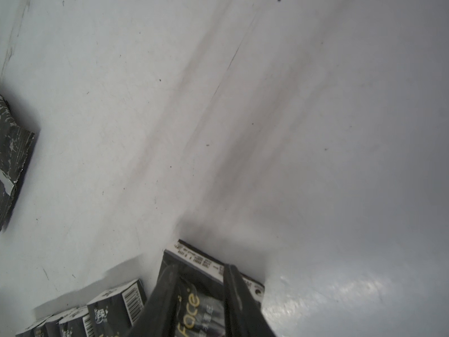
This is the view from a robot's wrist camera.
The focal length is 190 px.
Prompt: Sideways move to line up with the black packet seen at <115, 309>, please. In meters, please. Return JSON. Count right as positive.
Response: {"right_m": -0.064}

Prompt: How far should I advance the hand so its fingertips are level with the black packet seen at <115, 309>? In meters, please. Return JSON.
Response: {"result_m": 0.018}

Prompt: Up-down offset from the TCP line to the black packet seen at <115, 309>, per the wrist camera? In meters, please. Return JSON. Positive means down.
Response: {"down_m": 0.060}

